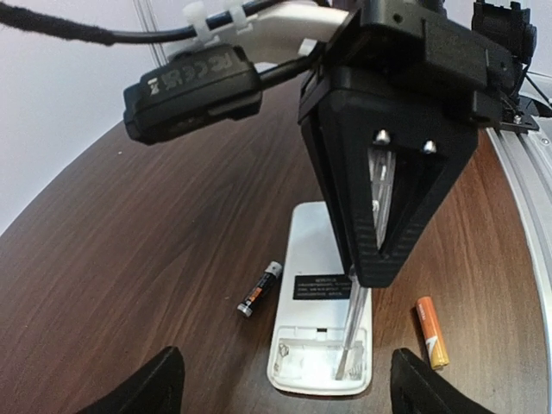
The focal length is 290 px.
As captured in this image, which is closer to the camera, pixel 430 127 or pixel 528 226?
pixel 430 127

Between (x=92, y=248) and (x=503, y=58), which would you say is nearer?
(x=503, y=58)

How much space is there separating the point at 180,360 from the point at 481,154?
12.43 inches

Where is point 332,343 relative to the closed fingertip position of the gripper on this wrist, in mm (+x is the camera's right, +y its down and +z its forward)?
(25, 15, 48)

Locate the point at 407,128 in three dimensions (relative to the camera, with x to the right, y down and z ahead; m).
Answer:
(0.045, -0.031, 0.095)

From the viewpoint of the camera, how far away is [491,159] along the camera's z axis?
24.2 cm

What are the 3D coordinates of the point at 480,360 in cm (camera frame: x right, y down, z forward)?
(11.2, 8.2, 12.4)

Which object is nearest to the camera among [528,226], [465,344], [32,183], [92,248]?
[465,344]

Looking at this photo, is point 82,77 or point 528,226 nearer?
point 528,226

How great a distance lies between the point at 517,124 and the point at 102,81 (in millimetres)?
788

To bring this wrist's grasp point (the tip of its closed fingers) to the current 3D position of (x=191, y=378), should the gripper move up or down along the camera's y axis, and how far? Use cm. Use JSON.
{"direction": "down", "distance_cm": 4.7}

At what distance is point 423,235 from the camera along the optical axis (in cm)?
19.7

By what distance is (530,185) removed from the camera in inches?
8.11

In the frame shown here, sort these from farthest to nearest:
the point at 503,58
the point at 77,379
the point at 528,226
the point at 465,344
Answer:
the point at 528,226 > the point at 77,379 > the point at 465,344 > the point at 503,58

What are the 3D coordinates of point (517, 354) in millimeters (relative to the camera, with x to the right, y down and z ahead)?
(137, 82, 118)

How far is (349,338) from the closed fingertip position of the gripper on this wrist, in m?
0.053

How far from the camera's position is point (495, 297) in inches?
5.80

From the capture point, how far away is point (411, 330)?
0.149 meters

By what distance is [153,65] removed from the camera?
679 mm

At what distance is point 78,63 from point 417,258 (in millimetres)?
713

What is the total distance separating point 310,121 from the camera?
126 millimetres

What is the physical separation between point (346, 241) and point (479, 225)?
0.456ft

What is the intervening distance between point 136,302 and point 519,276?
0.934ft

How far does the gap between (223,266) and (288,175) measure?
0.377 feet

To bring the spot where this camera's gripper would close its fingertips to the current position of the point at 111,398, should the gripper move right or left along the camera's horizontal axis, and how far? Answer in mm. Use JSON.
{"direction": "left", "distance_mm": 46}

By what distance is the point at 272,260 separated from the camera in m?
0.210

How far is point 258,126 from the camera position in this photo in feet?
1.247
